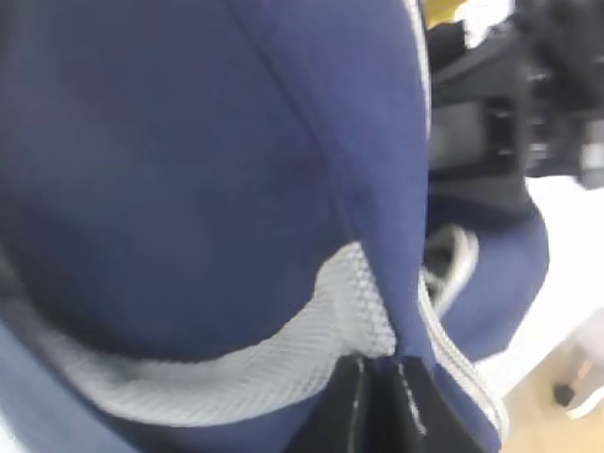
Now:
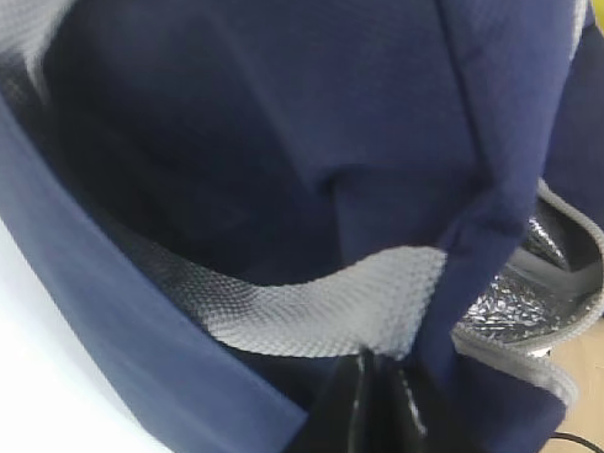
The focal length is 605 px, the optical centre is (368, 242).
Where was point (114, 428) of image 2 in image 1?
out of view
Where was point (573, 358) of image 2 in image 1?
[530, 445]
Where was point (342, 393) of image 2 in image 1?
on the gripper
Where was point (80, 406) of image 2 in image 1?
out of view
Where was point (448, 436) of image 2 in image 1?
on the gripper
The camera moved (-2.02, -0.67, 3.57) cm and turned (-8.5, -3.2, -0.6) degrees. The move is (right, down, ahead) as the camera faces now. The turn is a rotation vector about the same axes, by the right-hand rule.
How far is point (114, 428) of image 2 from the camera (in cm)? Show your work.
Same point in image 1: out of view, so can't triangulate
Depth by eye ≈ 25.3 cm
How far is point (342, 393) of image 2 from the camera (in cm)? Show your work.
Same point in image 1: it moves with the camera, so can't triangulate
Depth by eye ≈ 9.9 cm
